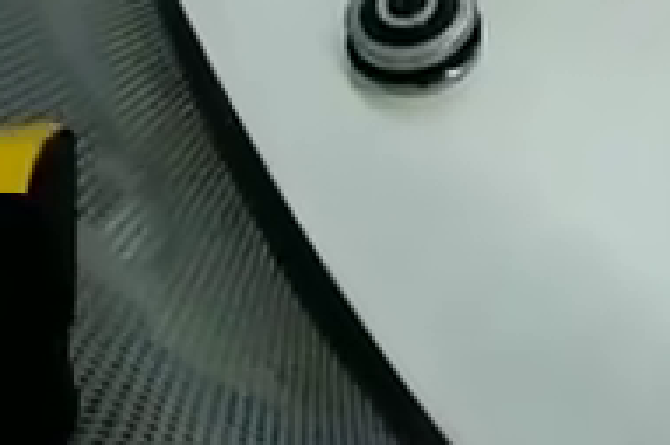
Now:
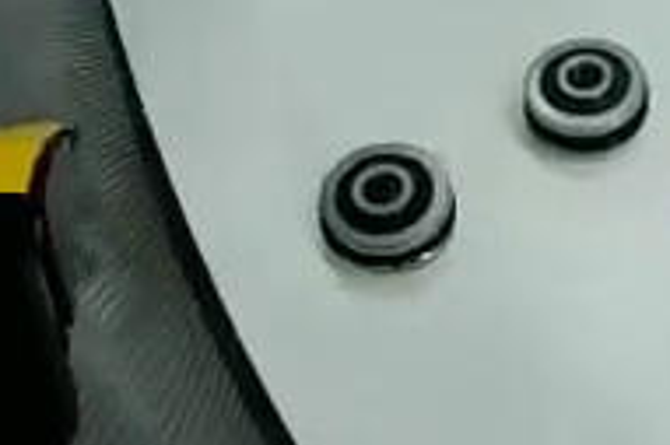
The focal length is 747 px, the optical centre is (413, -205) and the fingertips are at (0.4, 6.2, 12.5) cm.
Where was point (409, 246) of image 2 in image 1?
[435, 59]
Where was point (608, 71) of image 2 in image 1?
out of view
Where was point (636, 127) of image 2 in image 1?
out of view
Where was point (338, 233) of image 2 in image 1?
[363, 50]
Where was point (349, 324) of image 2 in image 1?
[379, 154]
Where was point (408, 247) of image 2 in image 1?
[434, 60]
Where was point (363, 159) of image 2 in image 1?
out of view
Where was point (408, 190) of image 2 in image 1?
[432, 3]
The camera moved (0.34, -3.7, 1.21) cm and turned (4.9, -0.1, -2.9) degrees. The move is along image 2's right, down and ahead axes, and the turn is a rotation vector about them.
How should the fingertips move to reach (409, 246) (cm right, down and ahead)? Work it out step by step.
Same point in image 1: (435, 59)
Lens distortion: too large to triangulate
Depth by eye ≈ 19.2 cm
Right of the camera ≈ -0.1 cm
Down from the camera ≈ 13.3 cm
From the fingertips = (right, down, depth) - fingertips = (-0.1, 13.3, 19.2) - (0.4, 6.2, 12.5) = (-0.5, 7.1, 6.7) cm
Between the fingers? no
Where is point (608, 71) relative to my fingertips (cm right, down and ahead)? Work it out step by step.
Same point in image 1: out of view, so can't triangulate
Depth by eye ≈ 23.3 cm
Right of the camera ≈ 6.5 cm
Down from the camera ≈ 9.3 cm
From the fingertips = (right, down, depth) - fingertips = (6.5, 9.3, 23.3) - (0.4, 6.2, 12.5) = (6.1, 3.1, 10.8) cm
Between the fingers? no
